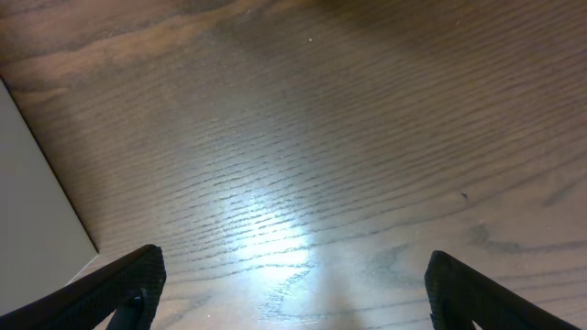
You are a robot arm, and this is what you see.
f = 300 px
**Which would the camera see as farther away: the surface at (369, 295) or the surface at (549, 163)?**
the surface at (369, 295)

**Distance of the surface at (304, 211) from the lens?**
approximately 216 millimetres

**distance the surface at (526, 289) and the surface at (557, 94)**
approximately 150 millimetres

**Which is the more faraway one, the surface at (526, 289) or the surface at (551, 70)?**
the surface at (526, 289)

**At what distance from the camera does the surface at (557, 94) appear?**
approximately 185 millimetres

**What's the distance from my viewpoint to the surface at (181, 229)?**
approximately 224 millimetres

